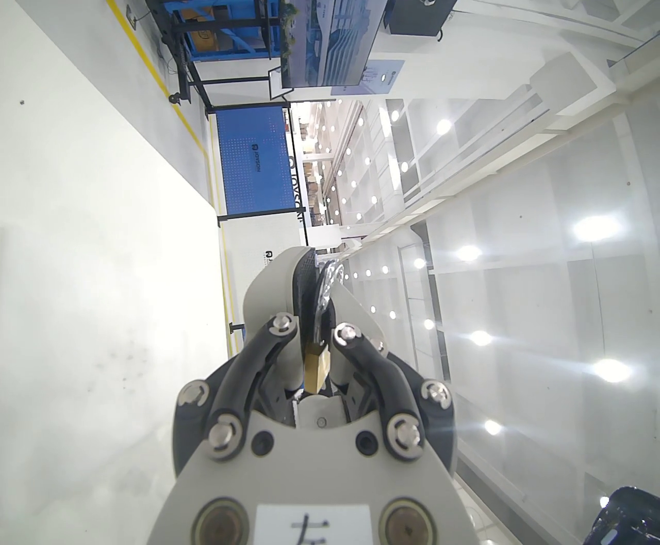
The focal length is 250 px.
Depth comparison between the point at <504, 115> and the point at <462, 196>: which is farther?
The point at <462, 196>

the depth at the point at <219, 33> in meters?
2.26 metres

Which is closer to where the photo was taken from, the point at <324, 232> or the point at <432, 346>?
The point at <432, 346>

Depth estimate for the point at <541, 478>, please. Use meters.
3.99 metres

Estimate the real-world distance between the point at <504, 115> and the point at <541, 478>. Use meters.
6.42 metres

What distance is the point at <392, 316> from the camera at in meters?
7.58 metres

